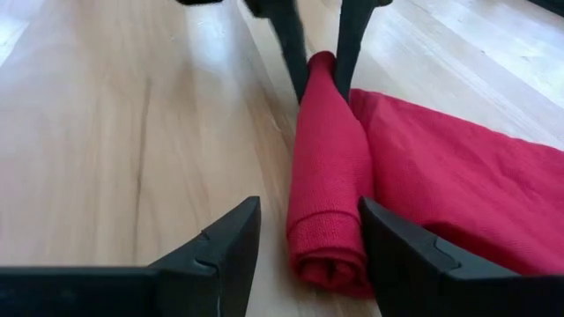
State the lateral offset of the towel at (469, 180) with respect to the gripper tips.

80 mm right.

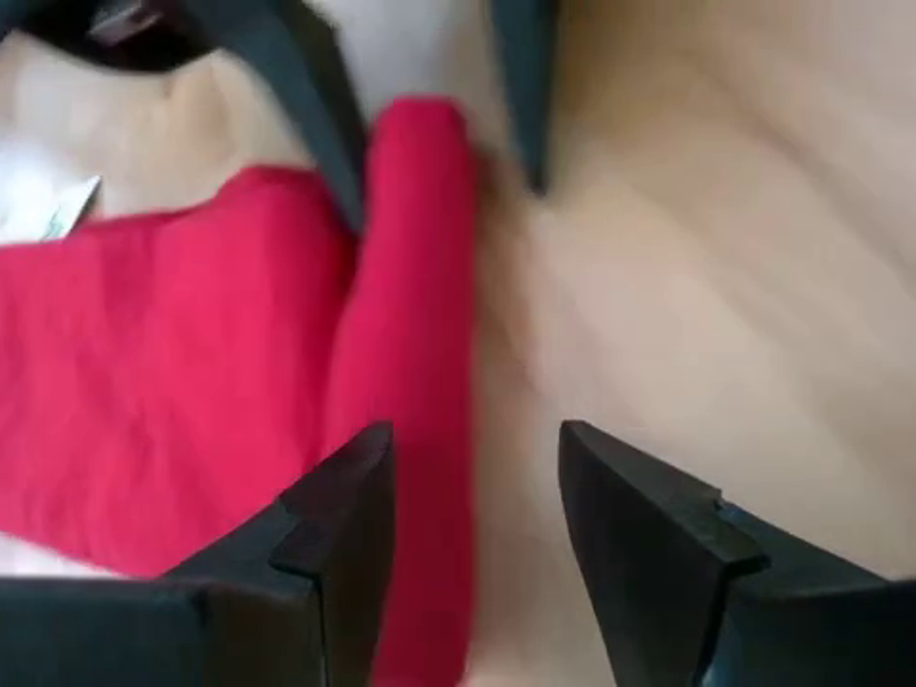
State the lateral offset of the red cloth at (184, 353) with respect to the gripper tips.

90 mm left.

